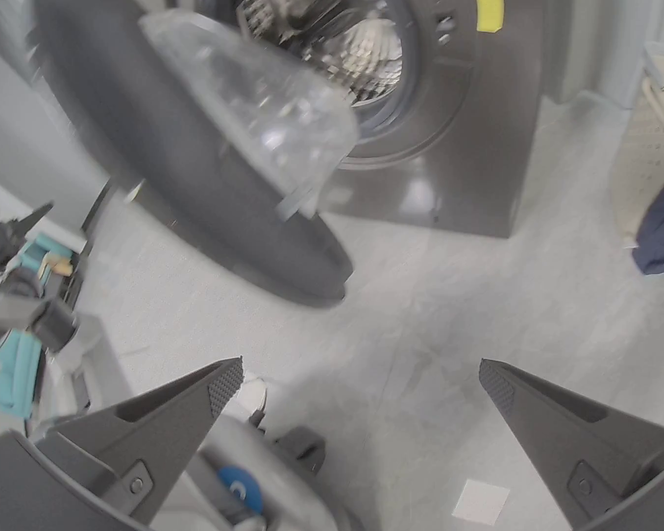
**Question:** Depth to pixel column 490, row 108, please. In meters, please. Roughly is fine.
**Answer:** 0.23 meters.

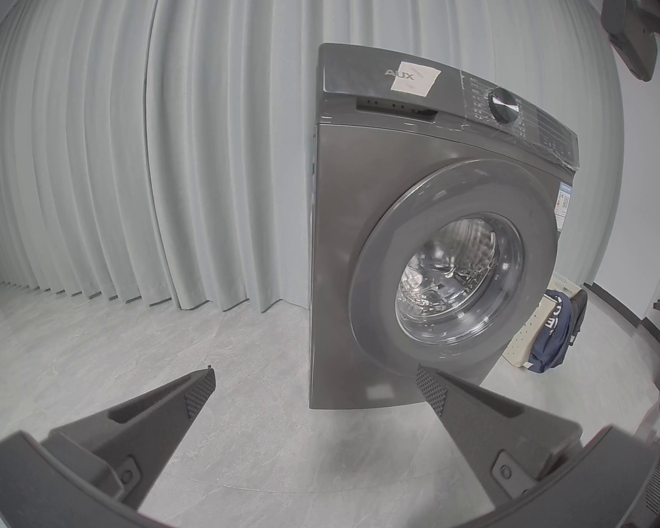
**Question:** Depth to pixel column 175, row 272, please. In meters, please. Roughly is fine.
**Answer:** 0.82 meters.

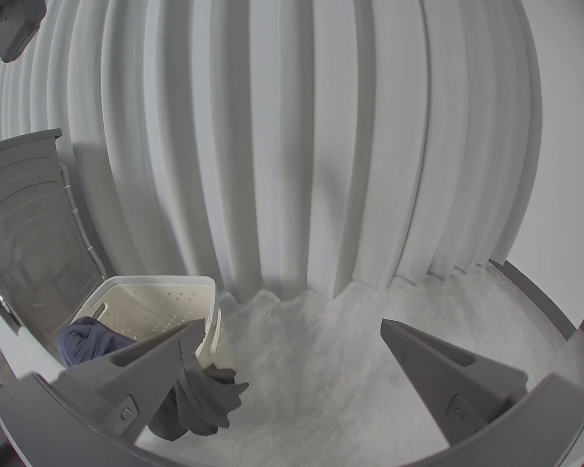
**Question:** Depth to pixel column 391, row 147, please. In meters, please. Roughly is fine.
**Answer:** 0.58 meters.

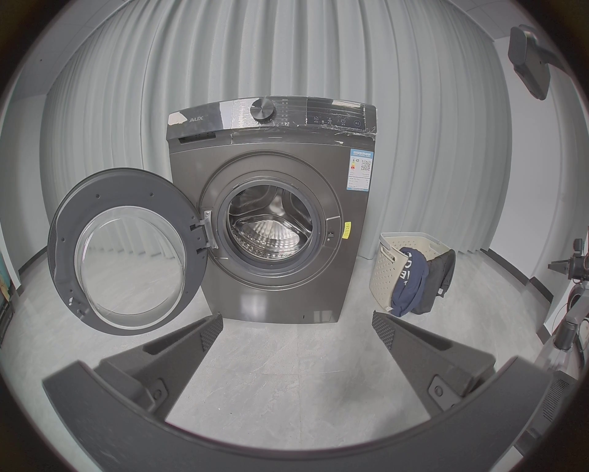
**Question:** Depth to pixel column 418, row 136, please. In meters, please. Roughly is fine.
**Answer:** 0.76 meters.

